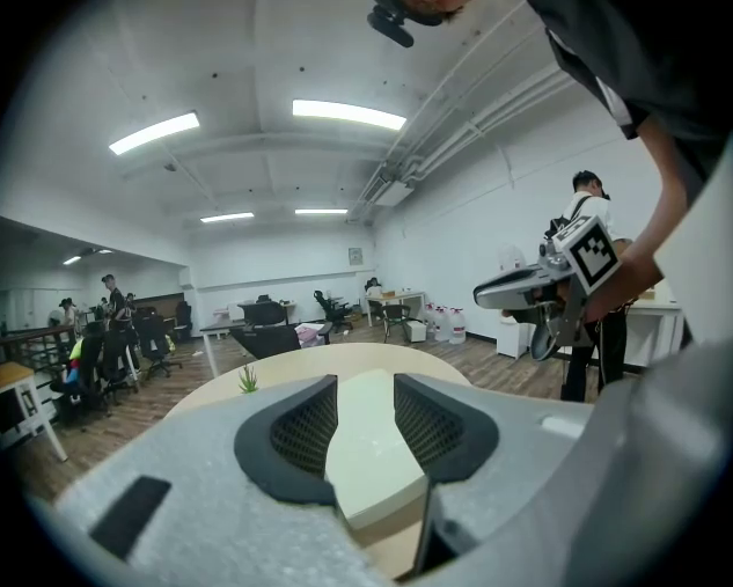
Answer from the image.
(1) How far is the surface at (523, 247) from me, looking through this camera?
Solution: The camera is 165.5 centimeters from the surface at (523, 247).
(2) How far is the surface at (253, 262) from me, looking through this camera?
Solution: The camera is 440.8 centimeters from the surface at (253, 262).
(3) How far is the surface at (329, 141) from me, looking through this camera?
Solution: The camera is 227.8 centimeters from the surface at (329, 141).
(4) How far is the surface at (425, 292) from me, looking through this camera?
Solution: The camera is 354.0 centimeters from the surface at (425, 292).
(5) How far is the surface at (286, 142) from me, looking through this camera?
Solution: The camera is 206.0 centimeters from the surface at (286, 142).
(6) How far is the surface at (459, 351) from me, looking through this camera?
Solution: The camera is 224.0 centimeters from the surface at (459, 351).
